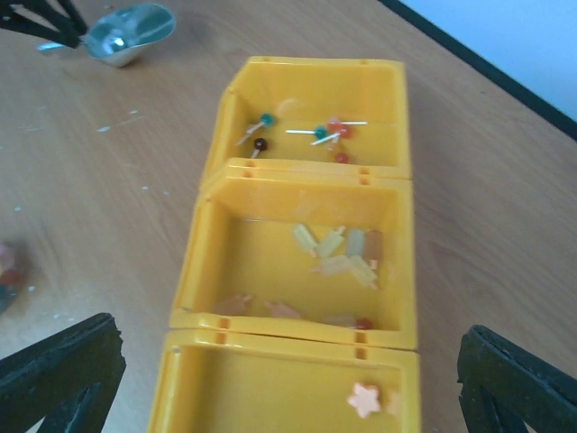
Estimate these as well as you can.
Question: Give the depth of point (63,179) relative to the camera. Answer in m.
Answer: 0.379 meters

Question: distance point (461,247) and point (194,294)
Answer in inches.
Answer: 9.3 inches

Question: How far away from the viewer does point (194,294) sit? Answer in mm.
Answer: 273 millimeters

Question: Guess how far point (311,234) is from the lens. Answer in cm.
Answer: 33.3 centimeters

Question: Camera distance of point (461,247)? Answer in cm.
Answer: 31.8 centimeters

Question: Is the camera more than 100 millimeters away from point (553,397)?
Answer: no

